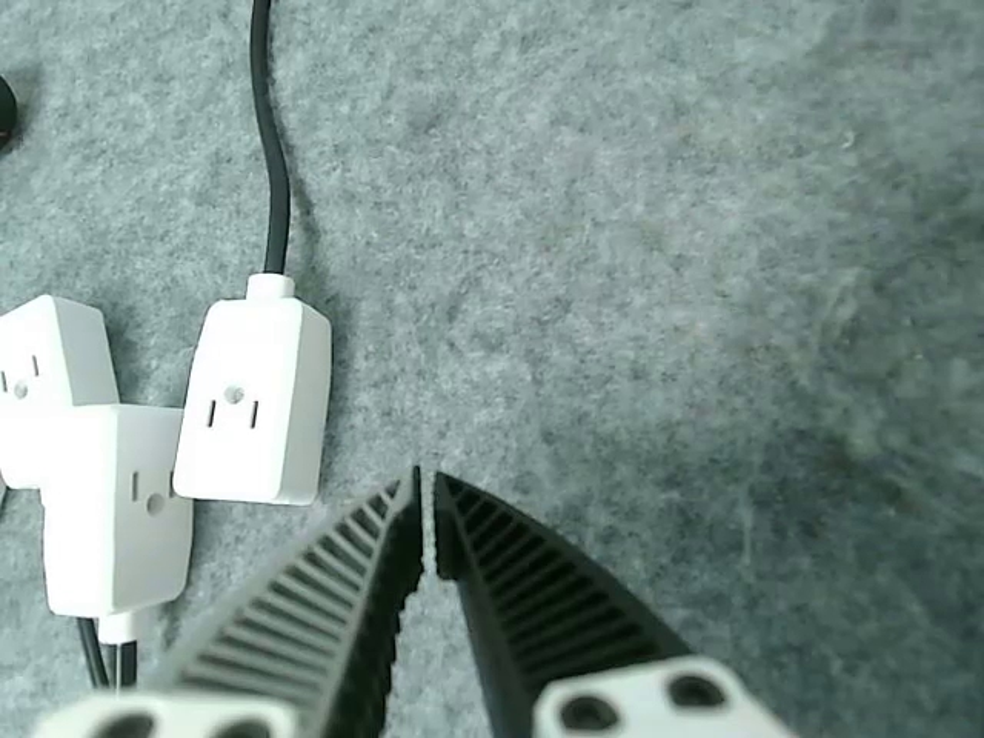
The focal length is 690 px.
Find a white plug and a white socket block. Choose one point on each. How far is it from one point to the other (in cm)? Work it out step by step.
White plug: at (251, 445), depth: about 16.2 cm
White socket block: at (117, 523), depth: about 16.3 cm
Gap across the image: about 3.6 cm
Depth gap = 16.3 - 16.2 = 0.1 cm
Distance = sqrt(gap across the image^2 + depth gap^2) = sqrt(3.6^2 + 0.1^2) = 3.6 cm
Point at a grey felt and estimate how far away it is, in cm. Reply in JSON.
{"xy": [640, 257], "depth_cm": 16.2}
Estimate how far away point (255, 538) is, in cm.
18.0
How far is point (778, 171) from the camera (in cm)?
15.5
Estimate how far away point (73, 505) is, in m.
0.163
